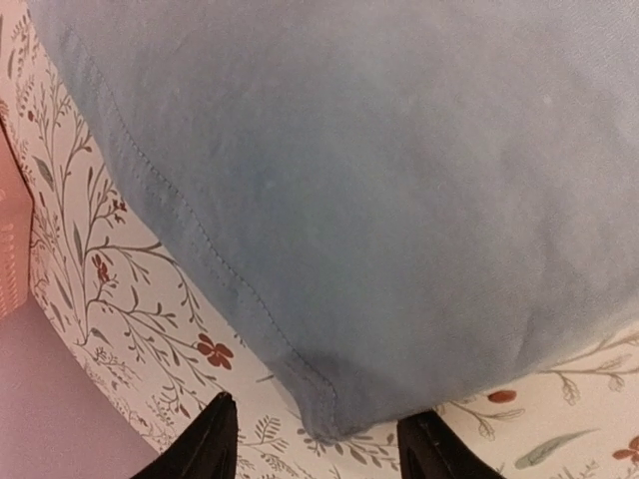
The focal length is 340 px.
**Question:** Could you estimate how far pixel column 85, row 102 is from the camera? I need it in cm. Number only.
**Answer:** 10.4

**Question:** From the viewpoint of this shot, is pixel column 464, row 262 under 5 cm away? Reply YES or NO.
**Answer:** NO.

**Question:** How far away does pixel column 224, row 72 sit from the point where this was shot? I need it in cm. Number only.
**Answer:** 7.5

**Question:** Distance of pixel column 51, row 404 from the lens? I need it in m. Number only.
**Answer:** 0.247

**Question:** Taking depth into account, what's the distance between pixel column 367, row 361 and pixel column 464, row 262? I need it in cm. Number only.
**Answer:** 4.0

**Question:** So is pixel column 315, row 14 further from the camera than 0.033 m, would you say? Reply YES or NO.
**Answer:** YES.

